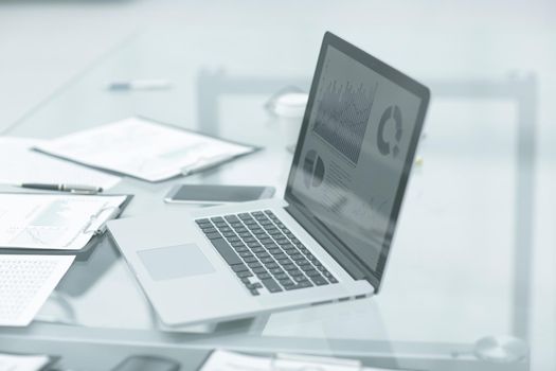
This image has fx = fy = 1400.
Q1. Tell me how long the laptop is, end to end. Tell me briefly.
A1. around 0.40 m

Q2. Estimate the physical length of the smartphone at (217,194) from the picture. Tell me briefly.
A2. That's around 0.14 m.

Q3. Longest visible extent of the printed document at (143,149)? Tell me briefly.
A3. 0.31 m.

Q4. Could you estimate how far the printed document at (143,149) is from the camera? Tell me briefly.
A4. Close to 2.02 m.

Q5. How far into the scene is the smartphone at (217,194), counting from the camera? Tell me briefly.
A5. That's 1.84 m.

